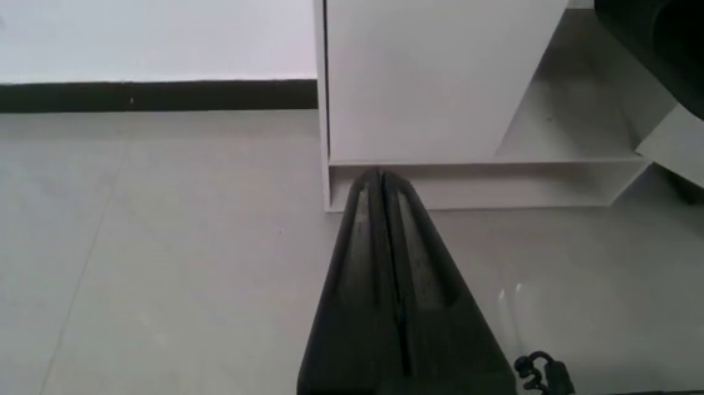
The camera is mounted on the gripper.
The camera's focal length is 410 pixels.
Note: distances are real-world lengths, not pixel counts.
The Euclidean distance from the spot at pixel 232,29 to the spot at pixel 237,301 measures 42 cm.
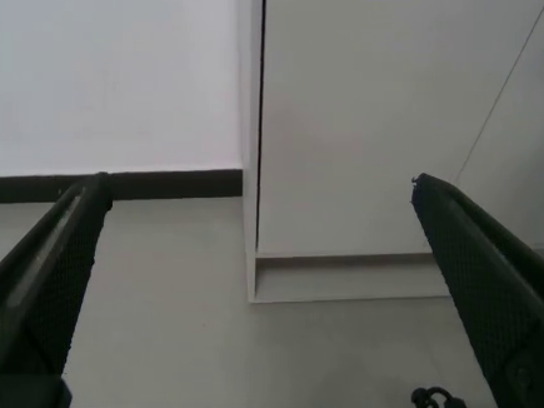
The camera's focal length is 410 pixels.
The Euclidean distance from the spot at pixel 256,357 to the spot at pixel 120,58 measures 47 cm.
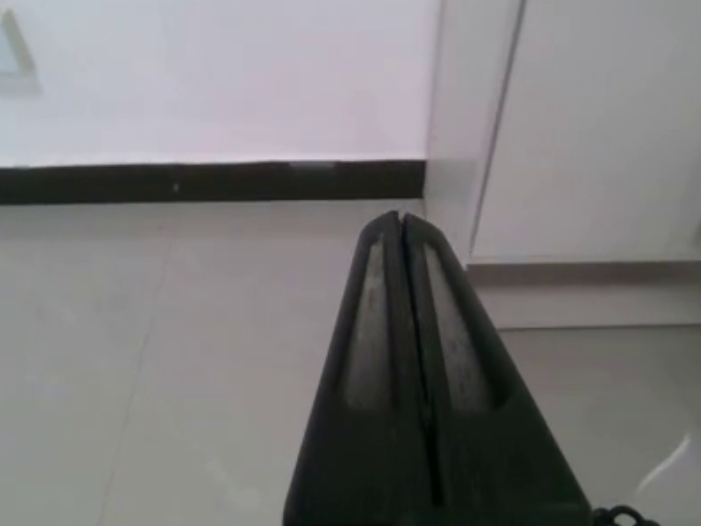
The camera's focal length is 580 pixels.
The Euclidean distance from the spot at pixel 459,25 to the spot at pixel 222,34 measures 27 cm.
